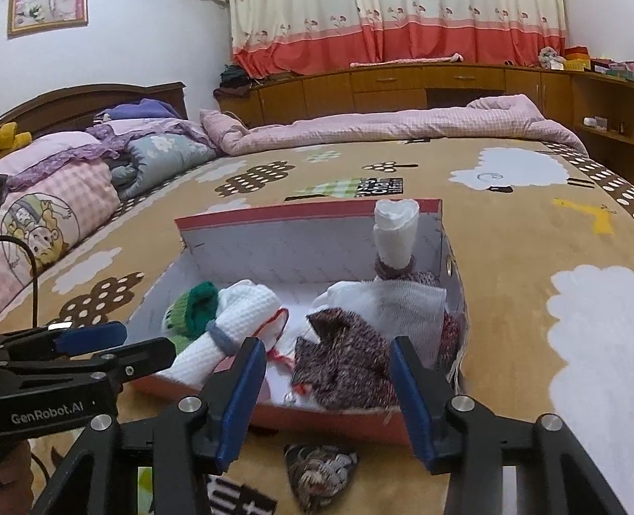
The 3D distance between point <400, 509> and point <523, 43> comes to 285.0 centimeters.
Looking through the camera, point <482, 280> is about 28.9 centimeters away.
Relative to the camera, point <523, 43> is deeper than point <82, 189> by 90.7 centimeters.
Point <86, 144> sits 75.8 centimeters from the camera.
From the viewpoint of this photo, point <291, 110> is 228.6 centimeters away.
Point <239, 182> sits 83.9 centimeters from the camera.
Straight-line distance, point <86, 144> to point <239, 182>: 56.0 centimeters.
